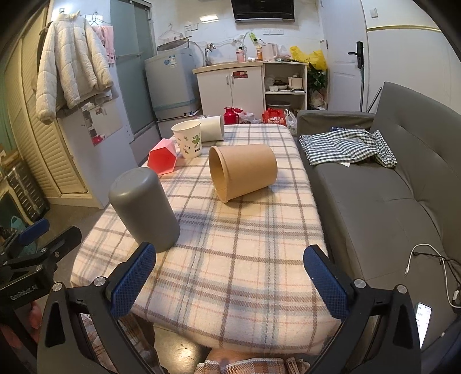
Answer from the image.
Relative to the brown paper cup at 241,170, is the pink hexagonal cup at 162,156 on the left or the right in the image?
(1) left (2) right
Answer:
1
If the floral white cup at 188,134 were pushed to the checked cloth at 232,284, would it move closer to the viewer or farther from the viewer?
(1) farther (2) closer
Answer:
2
In this gripper camera view, is the floral white cup at 188,134 narrow enough to fit between fingers that open to 4 centimetres?
(1) Yes (2) No
Answer:
2
Looking at the gripper camera image, is the brown paper cup at 241,170 narrower than 5 centimetres?
(1) Yes (2) No
Answer:
2
To end up at the pink hexagonal cup at 162,156, should the checked cloth at 232,284 be nudged left or right?
(1) right (2) left
Answer:
2
For moving the checked cloth at 232,284 to the floral white cup at 188,134, state the direction in the image: up or down.
(1) down (2) up
Answer:
2
